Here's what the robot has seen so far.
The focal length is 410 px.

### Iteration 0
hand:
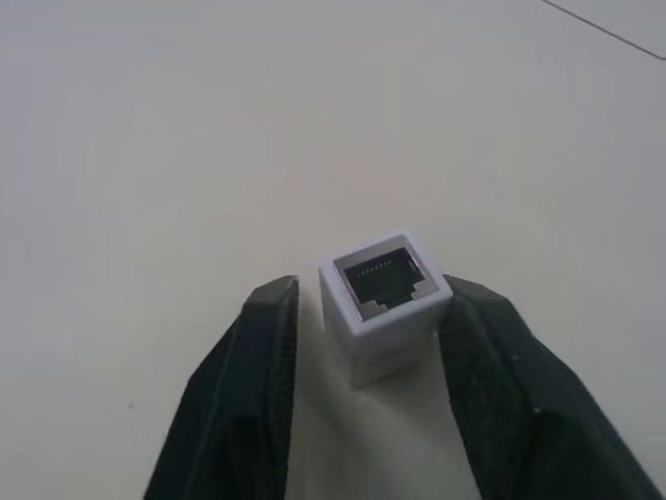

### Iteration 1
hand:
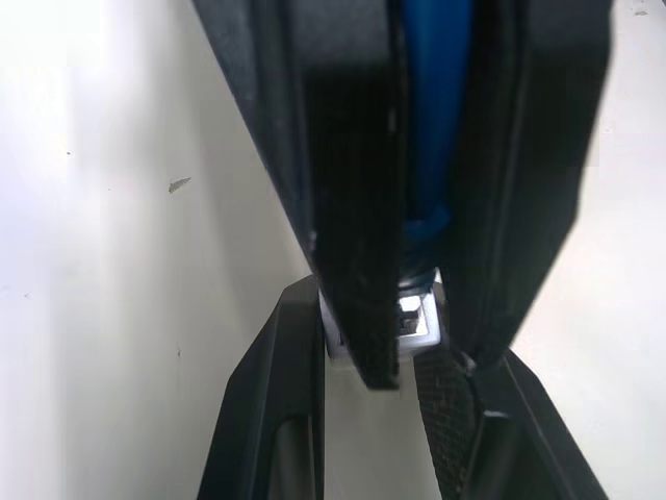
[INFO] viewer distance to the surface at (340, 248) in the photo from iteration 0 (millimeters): 113

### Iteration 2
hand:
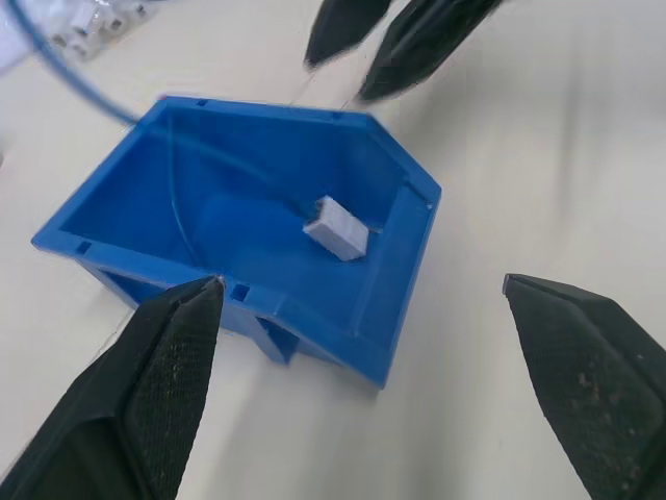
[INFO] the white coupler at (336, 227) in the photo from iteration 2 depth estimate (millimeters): 237
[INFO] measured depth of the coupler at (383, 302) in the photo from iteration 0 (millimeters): 82
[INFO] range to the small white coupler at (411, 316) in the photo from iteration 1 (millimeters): 74
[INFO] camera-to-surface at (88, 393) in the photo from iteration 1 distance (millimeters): 100
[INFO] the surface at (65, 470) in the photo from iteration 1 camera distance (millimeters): 94
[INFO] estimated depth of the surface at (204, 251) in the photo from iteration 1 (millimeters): 114
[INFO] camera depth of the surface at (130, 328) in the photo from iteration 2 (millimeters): 70
